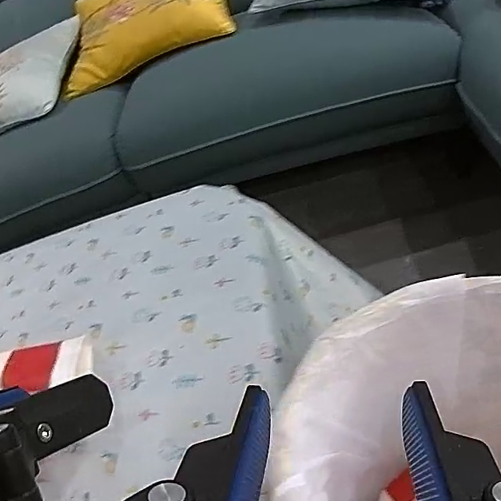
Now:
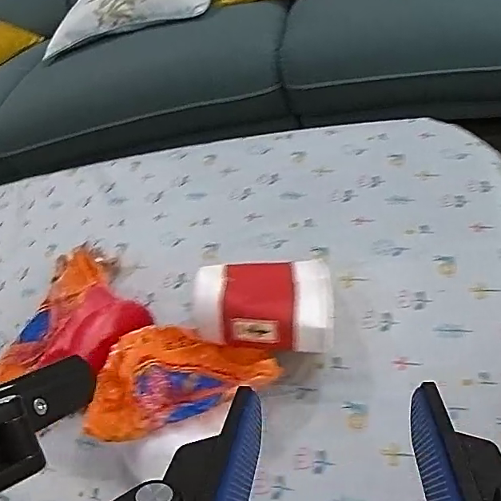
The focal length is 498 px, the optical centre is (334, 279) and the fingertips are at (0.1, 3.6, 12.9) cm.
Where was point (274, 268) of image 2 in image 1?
[47, 348]
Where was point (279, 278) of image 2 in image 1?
[43, 357]
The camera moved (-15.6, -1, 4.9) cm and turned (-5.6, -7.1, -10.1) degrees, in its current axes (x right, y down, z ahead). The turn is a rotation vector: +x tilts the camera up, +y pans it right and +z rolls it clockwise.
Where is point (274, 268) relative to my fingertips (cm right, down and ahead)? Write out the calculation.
Same point in image 1: (47, 348)
Lens distortion: too large to triangulate
Estimated depth ≈ 33.0 cm
Right of the camera = (x - centre x) · depth / focal length = (274 - 334) · 33.0 / 498 = -4.0 cm
Down from the camera = (y - centre y) · depth / focal length = (268 - 279) · 33.0 / 498 = -0.7 cm
Offset = (right, down, depth) - fingertips = (-4.0, -0.7, 33.0) - (0.1, 3.6, 12.9) = (-4.1, -4.3, 20.1) cm
Is that point where the fingertips would close? no
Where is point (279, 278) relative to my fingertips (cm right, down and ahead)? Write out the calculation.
Same point in image 1: (43, 357)
Lens distortion: too large to triangulate
Estimated depth ≈ 32.3 cm
Right of the camera = (x - centre x) · depth / focal length = (279 - 334) · 32.3 / 498 = -3.6 cm
Down from the camera = (y - centre y) · depth / focal length = (278 - 279) · 32.3 / 498 = -0.1 cm
Offset = (right, down, depth) - fingertips = (-3.6, -0.1, 32.3) - (0.1, 3.6, 12.9) = (-3.7, -3.7, 19.4) cm
Is that point where the fingertips would close? no
